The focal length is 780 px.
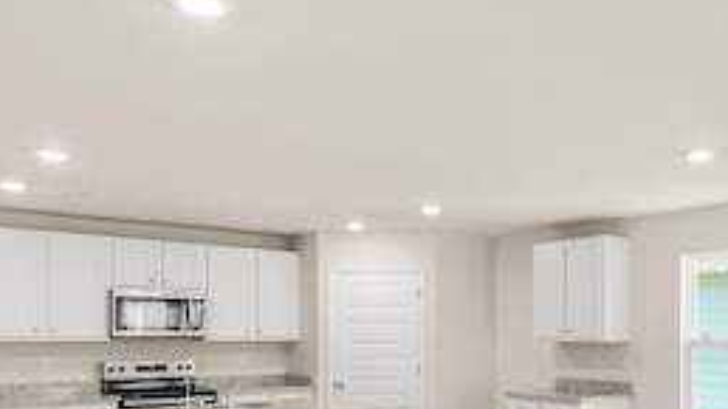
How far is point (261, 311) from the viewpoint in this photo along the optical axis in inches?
305

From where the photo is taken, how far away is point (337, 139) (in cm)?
415

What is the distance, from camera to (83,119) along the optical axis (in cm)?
403

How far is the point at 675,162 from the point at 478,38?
2.06m

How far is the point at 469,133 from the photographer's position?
387 centimetres

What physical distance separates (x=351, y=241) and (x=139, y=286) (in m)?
1.83

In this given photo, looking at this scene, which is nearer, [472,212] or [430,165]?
[430,165]

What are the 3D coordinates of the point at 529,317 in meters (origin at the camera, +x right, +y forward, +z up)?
(1.60, 7.40, -1.08)

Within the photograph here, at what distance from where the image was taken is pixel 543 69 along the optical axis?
2885 millimetres

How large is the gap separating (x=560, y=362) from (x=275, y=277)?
9.26 ft

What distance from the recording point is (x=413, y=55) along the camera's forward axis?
2854 millimetres

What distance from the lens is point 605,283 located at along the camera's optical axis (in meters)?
6.12

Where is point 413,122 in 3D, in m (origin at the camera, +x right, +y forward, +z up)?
(0.26, 3.73, 0.37)

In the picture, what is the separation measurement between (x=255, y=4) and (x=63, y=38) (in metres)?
0.75

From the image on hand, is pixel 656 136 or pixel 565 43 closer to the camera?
pixel 565 43

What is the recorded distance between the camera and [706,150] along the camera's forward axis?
387cm

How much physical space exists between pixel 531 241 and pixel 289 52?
4975 millimetres

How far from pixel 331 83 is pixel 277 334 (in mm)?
4910

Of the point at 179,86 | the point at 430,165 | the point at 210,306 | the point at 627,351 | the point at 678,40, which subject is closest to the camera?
the point at 678,40

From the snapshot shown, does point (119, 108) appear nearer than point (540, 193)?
Yes

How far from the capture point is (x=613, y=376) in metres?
6.28

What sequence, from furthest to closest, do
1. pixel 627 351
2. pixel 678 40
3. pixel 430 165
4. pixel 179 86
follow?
pixel 627 351
pixel 430 165
pixel 179 86
pixel 678 40

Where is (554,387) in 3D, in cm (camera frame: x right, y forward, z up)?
(174, 687, -167)
